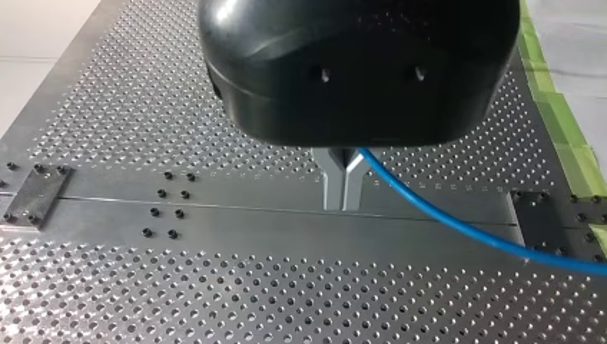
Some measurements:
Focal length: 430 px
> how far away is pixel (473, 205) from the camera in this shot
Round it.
55 centimeters
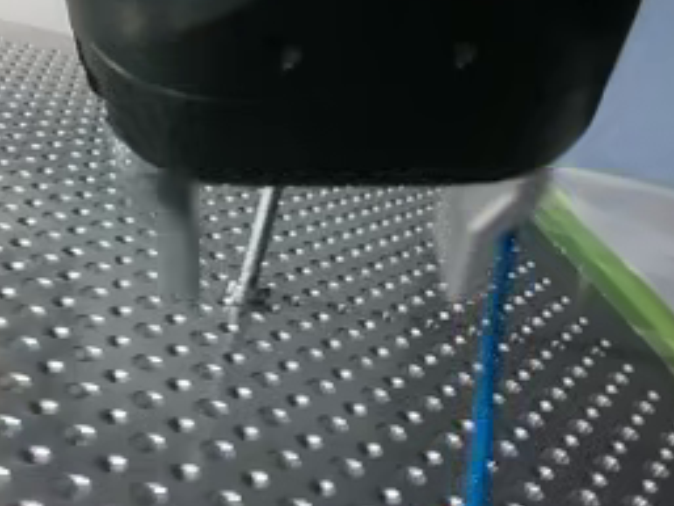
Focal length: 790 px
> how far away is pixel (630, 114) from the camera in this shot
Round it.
96 centimeters
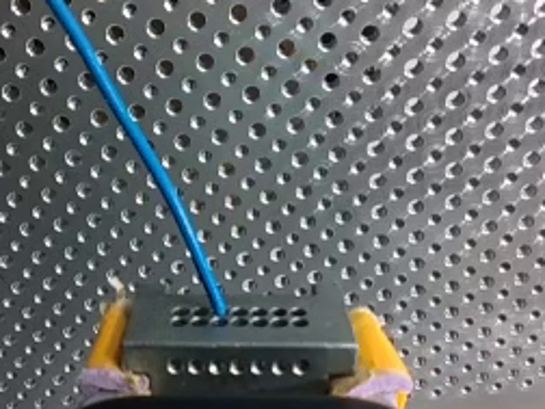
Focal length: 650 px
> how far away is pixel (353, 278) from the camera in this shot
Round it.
39 centimeters
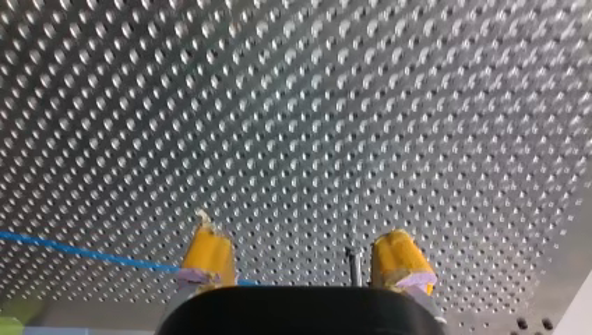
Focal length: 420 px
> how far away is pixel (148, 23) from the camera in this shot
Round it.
31 centimeters
